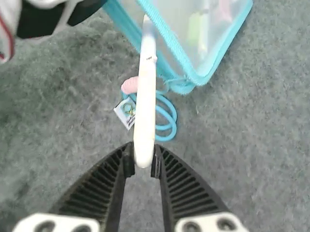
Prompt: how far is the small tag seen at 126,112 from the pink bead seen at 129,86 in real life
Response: 0.055 m

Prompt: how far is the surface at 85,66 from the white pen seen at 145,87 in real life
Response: 0.139 m

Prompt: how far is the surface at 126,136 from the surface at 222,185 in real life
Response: 0.135 m

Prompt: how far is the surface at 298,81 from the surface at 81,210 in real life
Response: 0.349 m

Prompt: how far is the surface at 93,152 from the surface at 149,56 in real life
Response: 0.140 m

